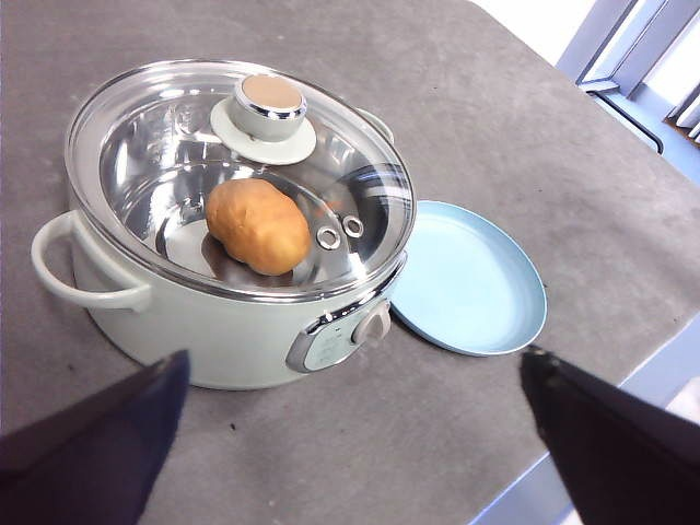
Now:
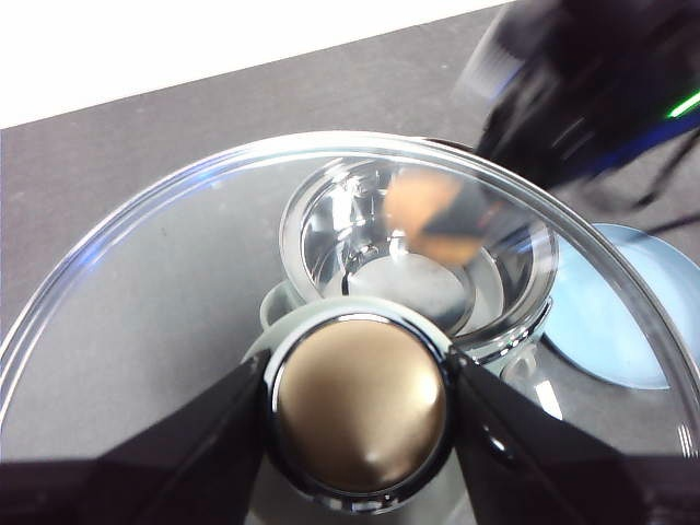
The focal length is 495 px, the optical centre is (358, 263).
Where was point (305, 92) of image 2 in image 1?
[115, 30]
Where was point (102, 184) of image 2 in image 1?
out of view
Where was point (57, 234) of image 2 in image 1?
out of view
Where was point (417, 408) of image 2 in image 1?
moved
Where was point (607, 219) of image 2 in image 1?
[437, 202]
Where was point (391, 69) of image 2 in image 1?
[221, 27]
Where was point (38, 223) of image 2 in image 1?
out of view
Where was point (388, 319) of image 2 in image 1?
moved
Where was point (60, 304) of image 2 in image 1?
out of view
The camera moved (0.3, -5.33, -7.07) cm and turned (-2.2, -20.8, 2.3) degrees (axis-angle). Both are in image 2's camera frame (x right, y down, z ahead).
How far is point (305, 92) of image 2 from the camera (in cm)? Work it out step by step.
Same point in image 1: (115, 30)
Lens distortion: small
Without the rotation = (115, 30) rotated by (2.2, 20.8, -2.3) degrees = (301, 37)
Shift in y = 37 − 92 = -55 px
Pixels from centre = 37 − 263 = -226 px
Depth = (focal length × move down − pixels from centre × move ahead) / shift = (495 × (-5.33) − (-226) × (-7.07)) / (-55) = (-2638.35 − 1597.82) / (-55) = -4236.17 / (-55) = 77.0 cm
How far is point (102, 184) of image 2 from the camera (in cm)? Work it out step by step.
Same point in image 1: out of view, so can't triangulate
Estimated depth ≈ 66.4 cm
